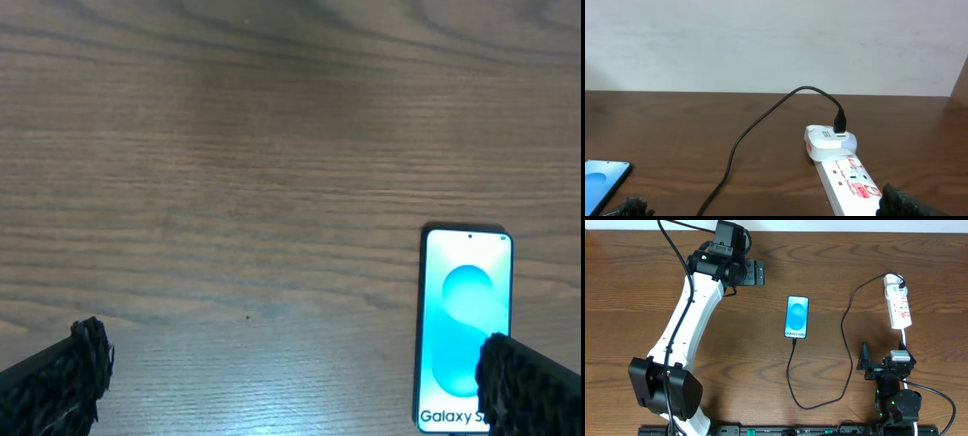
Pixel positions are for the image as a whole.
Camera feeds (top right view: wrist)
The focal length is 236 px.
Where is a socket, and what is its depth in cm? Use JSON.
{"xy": [851, 190], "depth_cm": 29.8}
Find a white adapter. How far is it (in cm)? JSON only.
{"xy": [827, 141], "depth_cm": 33.9}
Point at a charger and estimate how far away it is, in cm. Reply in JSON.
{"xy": [733, 154], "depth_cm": 38.5}
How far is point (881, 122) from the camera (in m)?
0.508
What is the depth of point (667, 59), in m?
0.568
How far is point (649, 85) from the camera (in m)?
0.602
